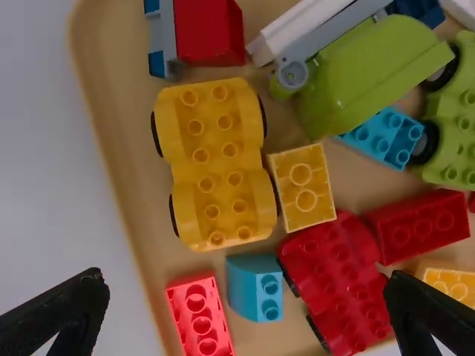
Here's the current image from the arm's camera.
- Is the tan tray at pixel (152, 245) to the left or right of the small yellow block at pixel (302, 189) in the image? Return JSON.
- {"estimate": "left"}
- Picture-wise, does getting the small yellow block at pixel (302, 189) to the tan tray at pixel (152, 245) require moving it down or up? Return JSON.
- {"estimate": "down"}
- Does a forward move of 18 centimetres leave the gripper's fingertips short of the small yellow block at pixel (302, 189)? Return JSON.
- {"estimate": false}
